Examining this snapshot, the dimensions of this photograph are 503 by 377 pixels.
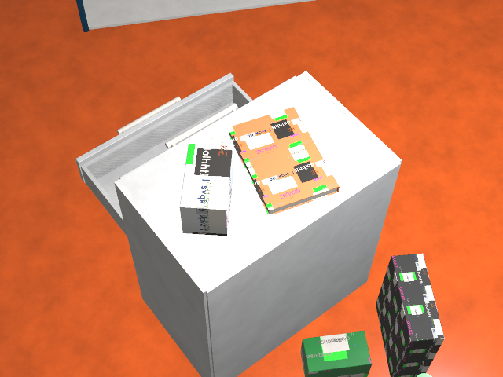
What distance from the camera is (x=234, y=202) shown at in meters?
1.216

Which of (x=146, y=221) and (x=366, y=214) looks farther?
(x=366, y=214)

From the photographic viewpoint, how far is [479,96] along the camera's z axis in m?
1.897

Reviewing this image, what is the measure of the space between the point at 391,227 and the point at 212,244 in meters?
0.629

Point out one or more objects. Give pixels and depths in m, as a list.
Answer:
- box [336, 356]: 1.447 m

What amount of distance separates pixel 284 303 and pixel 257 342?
0.347 feet

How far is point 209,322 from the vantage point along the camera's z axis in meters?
1.214

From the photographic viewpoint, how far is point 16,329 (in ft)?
5.063

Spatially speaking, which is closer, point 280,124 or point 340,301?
point 280,124

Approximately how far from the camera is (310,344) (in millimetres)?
1460

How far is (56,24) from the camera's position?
202.3cm

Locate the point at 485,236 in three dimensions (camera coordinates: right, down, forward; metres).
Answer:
(0.506, 0.103, 1.675)

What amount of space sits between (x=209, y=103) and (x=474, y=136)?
2.156 ft

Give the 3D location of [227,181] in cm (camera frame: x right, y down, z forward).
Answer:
(-3.6, -1.1, 114.7)

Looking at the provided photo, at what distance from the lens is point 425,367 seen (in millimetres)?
1432

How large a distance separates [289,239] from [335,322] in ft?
1.422

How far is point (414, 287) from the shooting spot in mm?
1377

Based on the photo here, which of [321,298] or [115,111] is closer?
[321,298]
